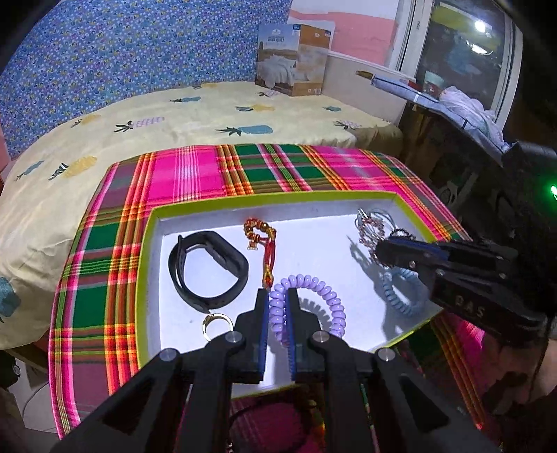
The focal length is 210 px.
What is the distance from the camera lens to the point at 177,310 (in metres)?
0.138

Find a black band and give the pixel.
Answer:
(205,268)

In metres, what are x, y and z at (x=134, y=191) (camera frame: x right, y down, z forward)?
(-0.173, -0.059, 0.219)

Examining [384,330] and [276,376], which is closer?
[276,376]

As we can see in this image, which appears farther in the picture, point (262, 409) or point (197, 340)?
point (197, 340)

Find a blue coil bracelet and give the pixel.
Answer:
(400,296)

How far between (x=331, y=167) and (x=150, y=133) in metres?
0.550

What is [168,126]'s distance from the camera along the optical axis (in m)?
0.566

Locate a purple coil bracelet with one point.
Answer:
(326, 296)

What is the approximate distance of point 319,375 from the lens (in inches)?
2.54

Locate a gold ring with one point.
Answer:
(218,322)

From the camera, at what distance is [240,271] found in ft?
0.506

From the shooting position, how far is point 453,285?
0.085m

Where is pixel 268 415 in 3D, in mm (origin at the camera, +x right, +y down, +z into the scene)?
(-4, 109, 99)

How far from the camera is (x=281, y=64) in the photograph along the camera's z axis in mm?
1015

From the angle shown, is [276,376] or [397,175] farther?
[397,175]

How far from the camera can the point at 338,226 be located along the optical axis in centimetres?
22.4

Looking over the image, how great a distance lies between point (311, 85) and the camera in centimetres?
114.4

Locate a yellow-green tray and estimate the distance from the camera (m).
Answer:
(148, 251), 0.141 m

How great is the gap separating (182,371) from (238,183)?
22.5 cm

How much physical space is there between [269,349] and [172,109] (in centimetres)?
95.7

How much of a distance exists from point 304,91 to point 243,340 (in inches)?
58.07

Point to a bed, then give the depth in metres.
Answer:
[209,115], 0.665 metres
